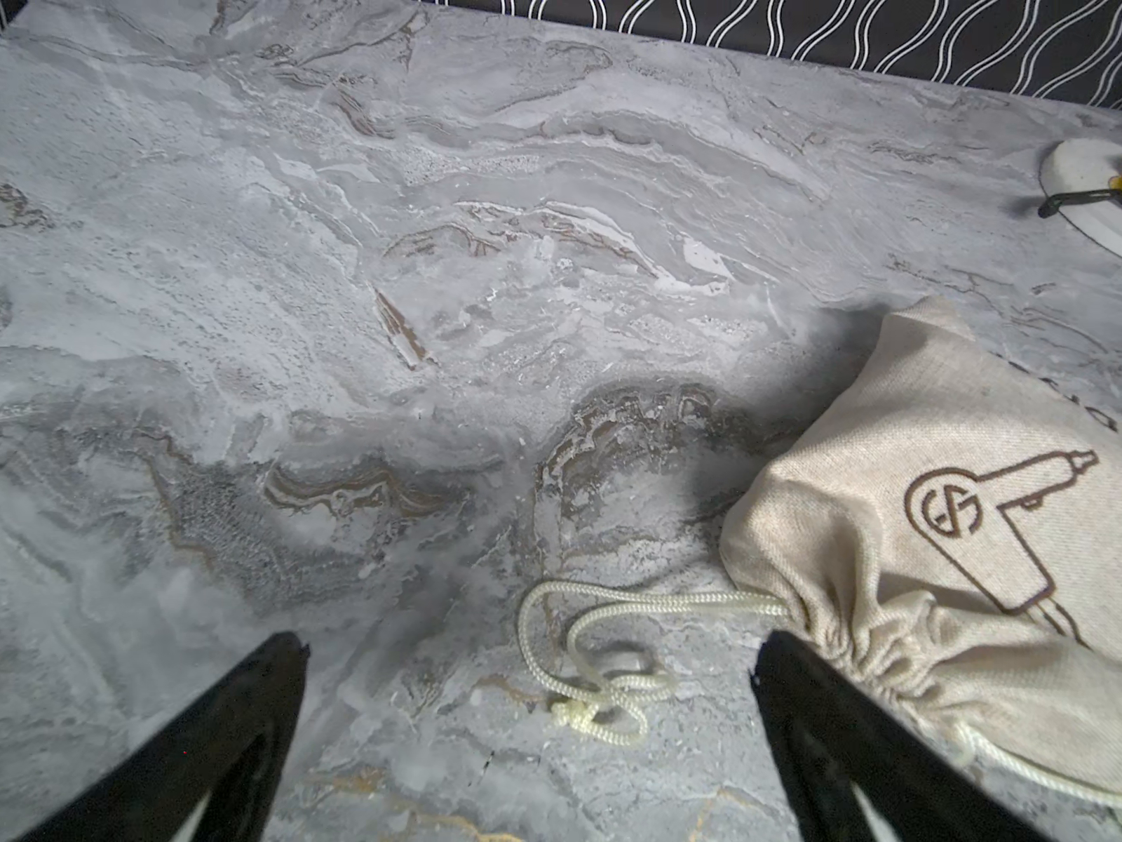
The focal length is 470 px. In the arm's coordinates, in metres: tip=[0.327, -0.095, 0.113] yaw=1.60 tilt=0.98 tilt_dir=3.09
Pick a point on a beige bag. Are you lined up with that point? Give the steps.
Beige bag: pixel (977, 536)
Where the gripper would land, going straight down: (501, 671)
Gap right in the picture ≈ 0.179 m
Gap up in the picture ≈ 0.043 m
Picture right, in the arm's axes = (cos(yaw), sin(yaw)) = (cos(1.60), sin(1.60)) = (-0.029, 1.000)
Picture up, in the arm's axes = (-sin(yaw), cos(yaw)) = (-1.000, -0.029)
Move = gap right · picture right + gap up · picture up = 0.179 · (-0.029, 1.000) + 0.043 · (-1.000, -0.029) = (-0.048, 0.178) m
New position = tip + move = (0.327, -0.095) + (-0.048, 0.178) = (0.279, 0.083) m
Distance to move = √((-0.048)² + 0.178²) = 0.184 m
Lined up (within 0.02 m)? 0.184 ≥ 0.02, so no
